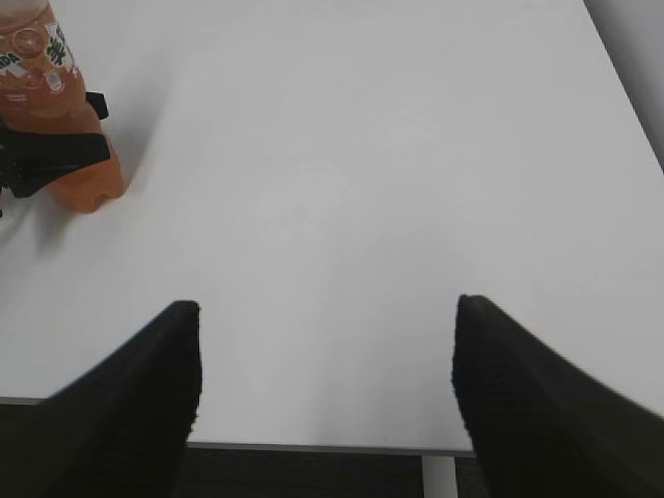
gripper lateral delta to the bottle located at (52, 115)	18.7 cm left.
the bottle located at (52, 115) distance from viewpoint	35.7 cm.
